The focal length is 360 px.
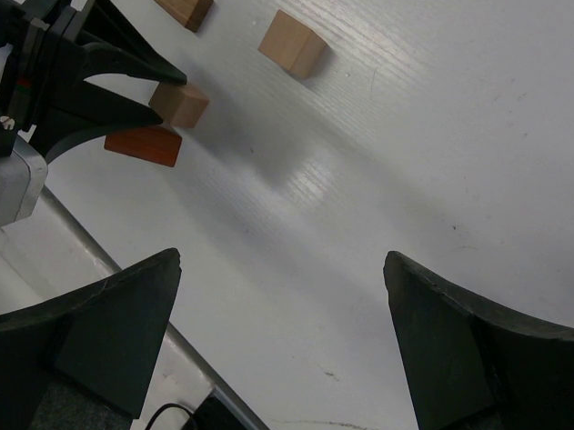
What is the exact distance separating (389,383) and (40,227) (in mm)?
412

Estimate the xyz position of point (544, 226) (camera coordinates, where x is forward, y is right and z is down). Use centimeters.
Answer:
(21.2, 15.7, 0.7)

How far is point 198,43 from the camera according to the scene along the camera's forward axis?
296mm

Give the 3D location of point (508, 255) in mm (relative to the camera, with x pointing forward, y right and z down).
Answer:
(223, 141, 25)

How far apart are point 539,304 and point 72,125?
317 millimetres

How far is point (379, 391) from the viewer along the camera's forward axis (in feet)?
0.903

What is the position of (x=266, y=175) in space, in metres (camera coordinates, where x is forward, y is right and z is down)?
(0.289, -0.017, -0.032)

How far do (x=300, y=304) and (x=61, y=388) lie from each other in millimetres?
228

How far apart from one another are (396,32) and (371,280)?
172 mm

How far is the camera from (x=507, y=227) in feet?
0.725

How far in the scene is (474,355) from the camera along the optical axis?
0.073m

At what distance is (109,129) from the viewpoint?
0.826 feet

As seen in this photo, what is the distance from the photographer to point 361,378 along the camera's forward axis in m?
0.280

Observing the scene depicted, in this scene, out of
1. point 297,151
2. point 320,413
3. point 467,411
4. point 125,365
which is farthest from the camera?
point 320,413

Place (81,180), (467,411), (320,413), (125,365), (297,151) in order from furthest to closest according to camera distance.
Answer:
(81,180)
(320,413)
(297,151)
(125,365)
(467,411)

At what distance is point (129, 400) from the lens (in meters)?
0.106

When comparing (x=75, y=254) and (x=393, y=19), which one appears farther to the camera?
(x=75, y=254)

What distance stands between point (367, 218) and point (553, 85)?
0.136 metres

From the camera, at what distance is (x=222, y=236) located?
0.317m

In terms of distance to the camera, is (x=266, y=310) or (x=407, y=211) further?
(x=266, y=310)

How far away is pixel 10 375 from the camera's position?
0.207 ft

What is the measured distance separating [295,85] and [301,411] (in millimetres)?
272

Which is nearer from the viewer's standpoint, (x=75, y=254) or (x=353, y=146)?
(x=353, y=146)
